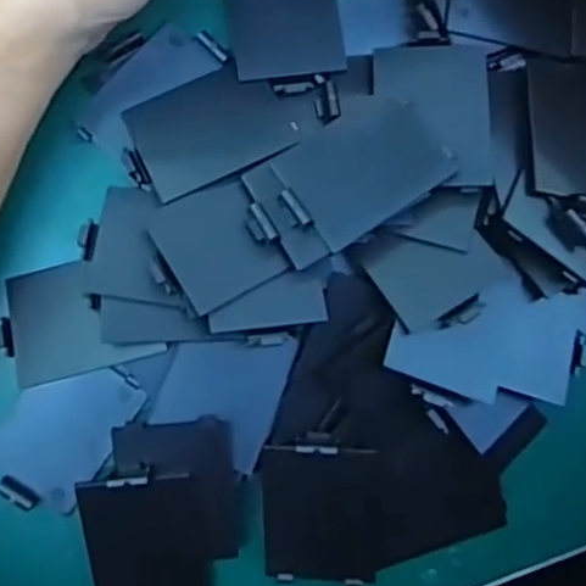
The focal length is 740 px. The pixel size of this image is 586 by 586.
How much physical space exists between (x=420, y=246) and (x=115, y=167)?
0.419 ft

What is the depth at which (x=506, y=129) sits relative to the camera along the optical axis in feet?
0.991

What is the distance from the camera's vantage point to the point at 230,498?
0.300 metres

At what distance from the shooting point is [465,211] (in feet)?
0.986

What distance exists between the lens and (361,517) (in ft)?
1.032

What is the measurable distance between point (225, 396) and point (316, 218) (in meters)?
0.080

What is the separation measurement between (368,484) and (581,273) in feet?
0.394

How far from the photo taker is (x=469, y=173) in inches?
11.56

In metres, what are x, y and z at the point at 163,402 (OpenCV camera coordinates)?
(-0.051, 0.043, 0.295)

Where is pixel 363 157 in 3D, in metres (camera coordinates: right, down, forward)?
(0.028, -0.054, 0.293)

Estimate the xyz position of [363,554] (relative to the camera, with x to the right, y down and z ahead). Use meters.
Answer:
(0.029, 0.107, 0.317)

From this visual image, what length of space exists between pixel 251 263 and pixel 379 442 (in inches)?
3.52

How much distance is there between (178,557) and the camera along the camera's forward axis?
30.6 cm

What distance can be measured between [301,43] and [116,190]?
0.099m

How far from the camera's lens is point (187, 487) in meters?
0.294

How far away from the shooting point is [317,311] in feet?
0.948

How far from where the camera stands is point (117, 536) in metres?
0.302

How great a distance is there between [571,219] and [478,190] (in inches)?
1.46
